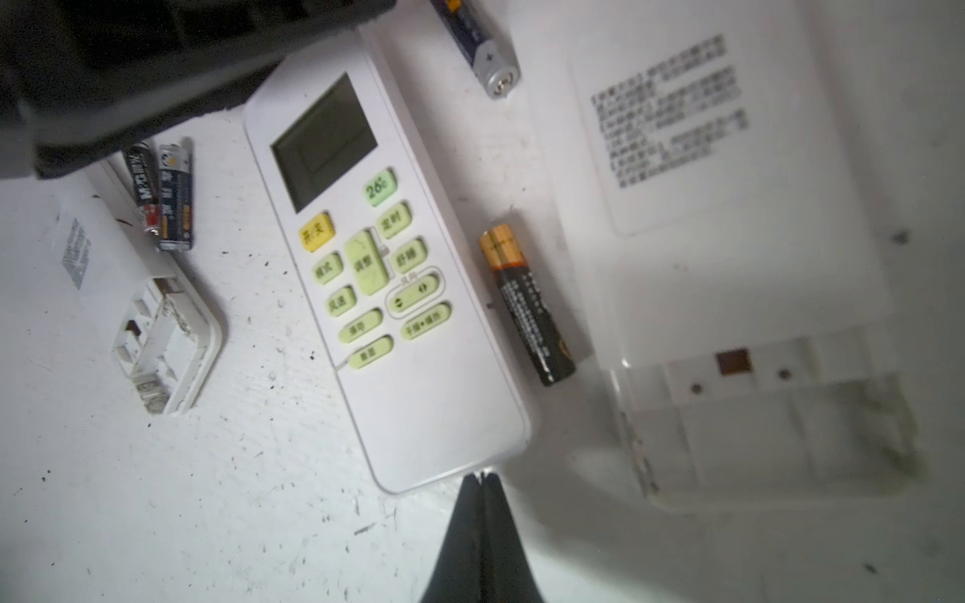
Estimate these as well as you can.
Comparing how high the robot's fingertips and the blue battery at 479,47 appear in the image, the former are lower.
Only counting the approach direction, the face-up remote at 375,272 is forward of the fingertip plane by 0.029m.
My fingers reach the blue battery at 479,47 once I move 0.001m to the right, 0.103m up and 0.050m forward.
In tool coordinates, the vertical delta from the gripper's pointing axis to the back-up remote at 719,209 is 0.072m up.
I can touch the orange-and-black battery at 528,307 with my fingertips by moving 0.014m to the right, 0.044m up and 0.019m forward.
